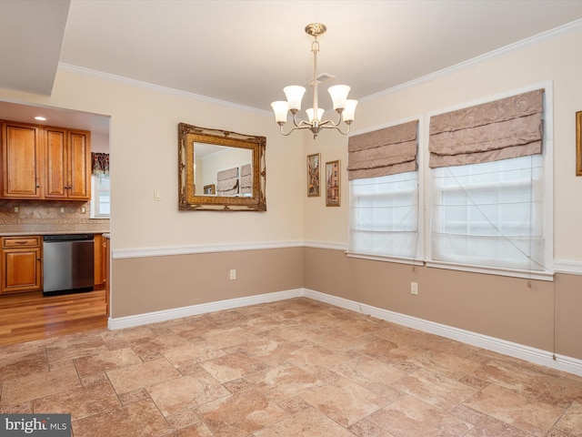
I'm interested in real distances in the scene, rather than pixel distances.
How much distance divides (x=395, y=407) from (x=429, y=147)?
7.54 feet

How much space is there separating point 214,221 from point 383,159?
2043 mm

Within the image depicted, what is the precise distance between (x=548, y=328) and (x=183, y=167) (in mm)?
3609

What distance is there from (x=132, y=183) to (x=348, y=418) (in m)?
2.91

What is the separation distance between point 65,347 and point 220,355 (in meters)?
1.36

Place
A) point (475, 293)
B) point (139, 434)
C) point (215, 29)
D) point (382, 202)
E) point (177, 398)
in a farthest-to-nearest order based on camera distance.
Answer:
point (382, 202)
point (475, 293)
point (215, 29)
point (177, 398)
point (139, 434)

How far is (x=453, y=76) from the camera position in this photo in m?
3.16

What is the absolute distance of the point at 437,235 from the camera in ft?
10.7

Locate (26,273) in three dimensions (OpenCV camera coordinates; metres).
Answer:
(-3.76, 0.78, 4.94)

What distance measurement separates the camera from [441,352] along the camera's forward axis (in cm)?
284

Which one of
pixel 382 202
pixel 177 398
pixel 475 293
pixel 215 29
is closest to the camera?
pixel 177 398

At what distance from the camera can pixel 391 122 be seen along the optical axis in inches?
145

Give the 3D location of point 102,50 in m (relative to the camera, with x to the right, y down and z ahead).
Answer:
(-1.54, -1.37, 2.84)

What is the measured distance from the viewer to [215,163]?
406cm

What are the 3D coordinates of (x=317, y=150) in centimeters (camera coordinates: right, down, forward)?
(36, -90, 460)

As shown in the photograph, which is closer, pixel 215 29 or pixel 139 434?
pixel 139 434

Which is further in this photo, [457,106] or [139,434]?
[457,106]

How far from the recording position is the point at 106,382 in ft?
7.59

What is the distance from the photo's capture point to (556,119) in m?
2.54

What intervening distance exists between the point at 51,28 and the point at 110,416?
7.35ft

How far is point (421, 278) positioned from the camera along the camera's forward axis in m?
3.41

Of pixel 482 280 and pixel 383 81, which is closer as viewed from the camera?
pixel 482 280

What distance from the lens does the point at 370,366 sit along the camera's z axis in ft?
8.49
